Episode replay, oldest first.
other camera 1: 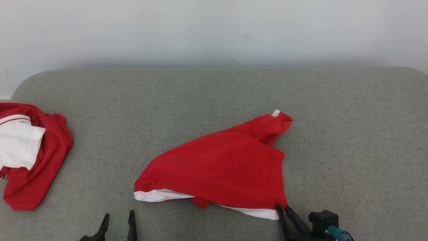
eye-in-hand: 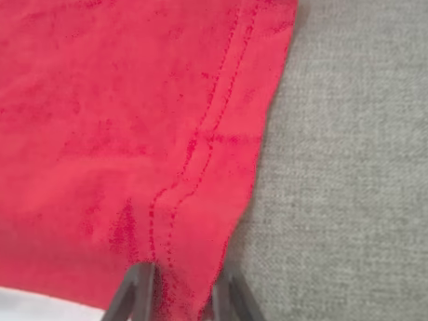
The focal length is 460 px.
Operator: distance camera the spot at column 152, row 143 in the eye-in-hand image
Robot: 5.2 inches
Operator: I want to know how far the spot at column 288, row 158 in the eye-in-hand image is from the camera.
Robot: 5.0 inches
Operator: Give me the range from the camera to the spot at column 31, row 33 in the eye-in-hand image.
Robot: 6.0 inches
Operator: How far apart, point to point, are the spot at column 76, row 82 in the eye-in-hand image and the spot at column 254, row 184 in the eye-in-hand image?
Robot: 2.5 inches
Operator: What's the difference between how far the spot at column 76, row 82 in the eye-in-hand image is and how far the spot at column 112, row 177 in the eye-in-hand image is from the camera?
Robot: 1.1 inches
